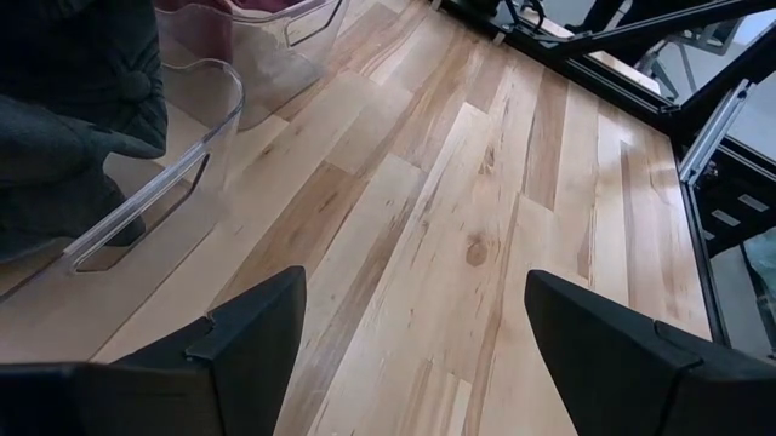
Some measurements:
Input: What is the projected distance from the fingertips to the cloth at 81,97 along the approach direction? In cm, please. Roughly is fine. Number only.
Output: 12
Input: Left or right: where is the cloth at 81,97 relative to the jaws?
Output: left
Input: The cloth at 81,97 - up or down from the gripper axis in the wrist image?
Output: up
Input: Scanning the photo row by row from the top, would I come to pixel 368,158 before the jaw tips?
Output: yes
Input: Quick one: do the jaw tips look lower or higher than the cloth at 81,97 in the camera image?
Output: lower
